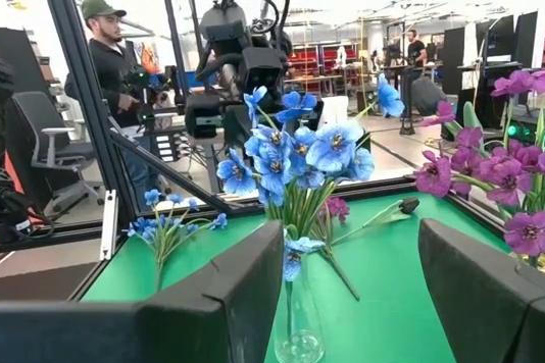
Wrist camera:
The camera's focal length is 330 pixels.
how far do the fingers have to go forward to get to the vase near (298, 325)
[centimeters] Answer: 23.4 cm
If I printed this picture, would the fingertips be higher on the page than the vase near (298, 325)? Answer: Yes
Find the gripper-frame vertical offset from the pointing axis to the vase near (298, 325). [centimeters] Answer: 26.9 cm down
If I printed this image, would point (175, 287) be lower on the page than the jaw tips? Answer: Yes
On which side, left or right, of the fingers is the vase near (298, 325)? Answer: Left
